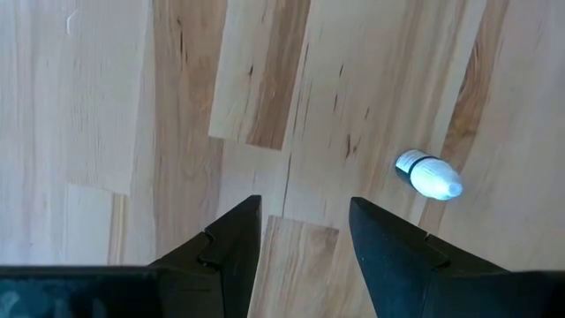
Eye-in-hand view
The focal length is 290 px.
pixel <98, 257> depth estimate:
19.2 cm
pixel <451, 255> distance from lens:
6.4 cm
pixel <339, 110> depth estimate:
16.1 cm
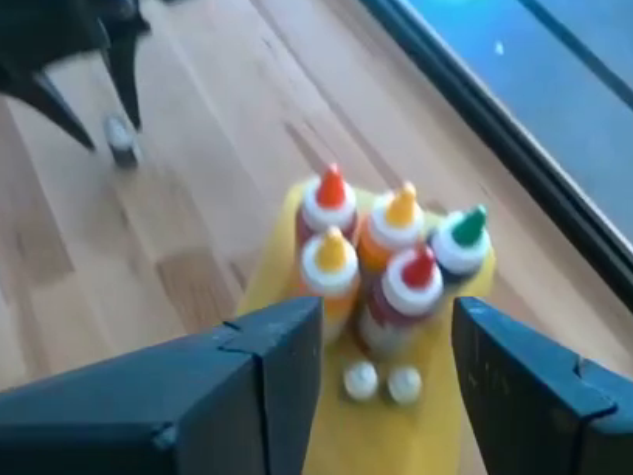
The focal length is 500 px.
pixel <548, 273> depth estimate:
36.4 cm
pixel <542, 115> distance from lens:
158.1 cm
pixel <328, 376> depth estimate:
31.8 cm
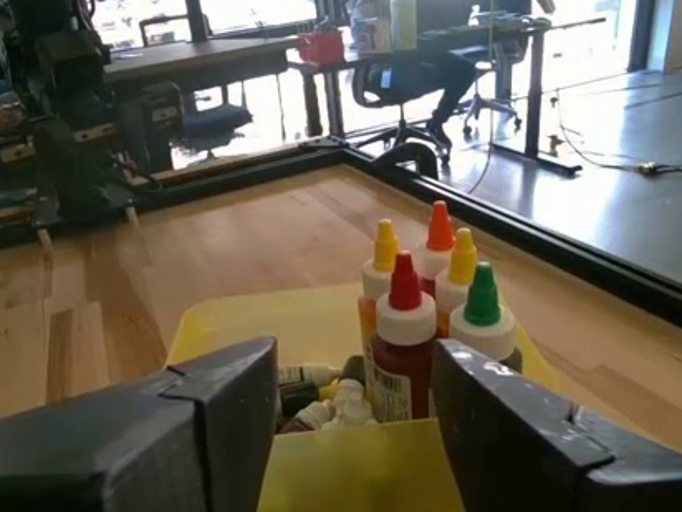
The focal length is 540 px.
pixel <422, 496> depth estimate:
24.9 cm
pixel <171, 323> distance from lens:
44.5 cm
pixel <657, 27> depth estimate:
473.7 cm
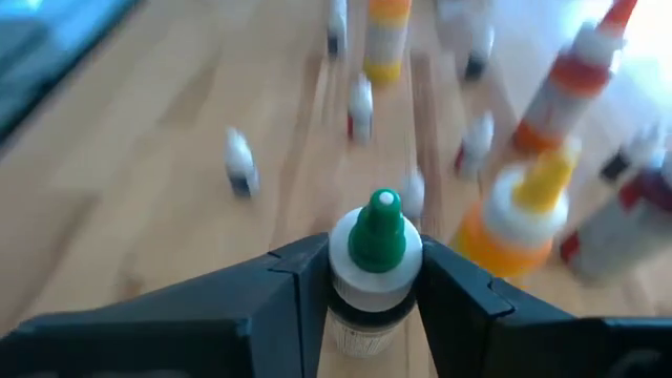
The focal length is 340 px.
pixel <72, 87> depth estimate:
31.1 cm
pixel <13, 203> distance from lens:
23.6 cm
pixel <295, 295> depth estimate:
6.4 cm
